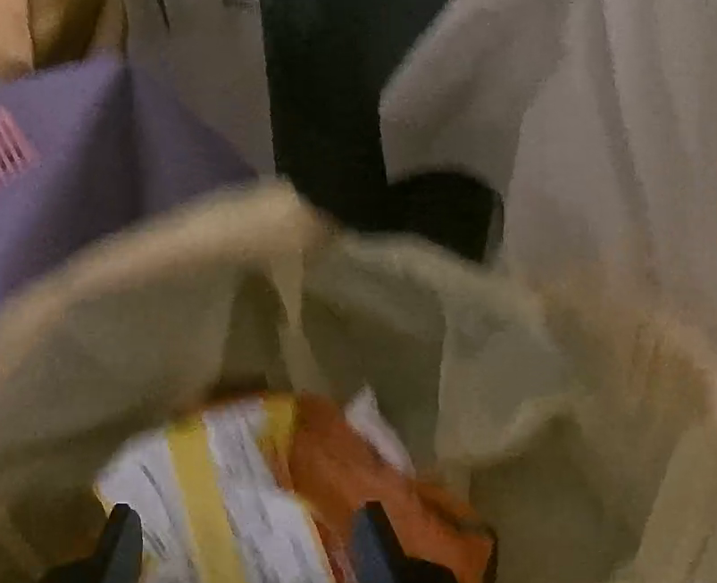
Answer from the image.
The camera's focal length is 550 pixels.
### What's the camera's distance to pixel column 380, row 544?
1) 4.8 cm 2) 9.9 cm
2) 9.9 cm

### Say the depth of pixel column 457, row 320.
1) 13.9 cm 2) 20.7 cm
2) 20.7 cm

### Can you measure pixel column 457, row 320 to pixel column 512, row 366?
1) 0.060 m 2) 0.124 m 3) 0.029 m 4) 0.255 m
3) 0.029 m

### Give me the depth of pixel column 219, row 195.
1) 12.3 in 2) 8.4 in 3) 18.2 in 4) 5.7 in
3) 18.2 in

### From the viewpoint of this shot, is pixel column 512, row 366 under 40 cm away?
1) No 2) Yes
2) Yes

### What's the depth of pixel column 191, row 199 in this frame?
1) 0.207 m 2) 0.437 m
2) 0.437 m

